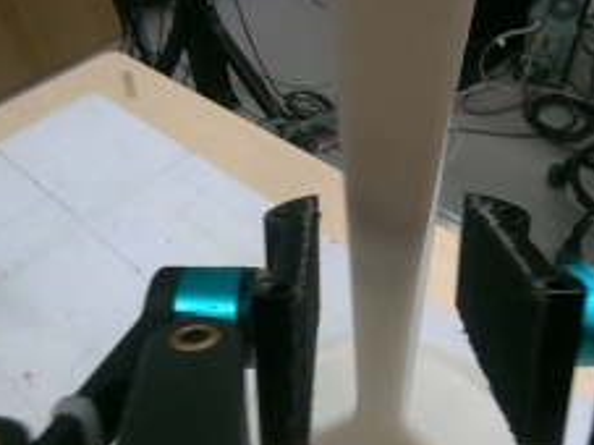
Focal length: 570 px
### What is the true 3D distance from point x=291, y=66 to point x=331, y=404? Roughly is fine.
1.66 m

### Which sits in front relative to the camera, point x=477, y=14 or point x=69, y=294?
point x=69, y=294

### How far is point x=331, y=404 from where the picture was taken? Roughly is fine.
0.38 m

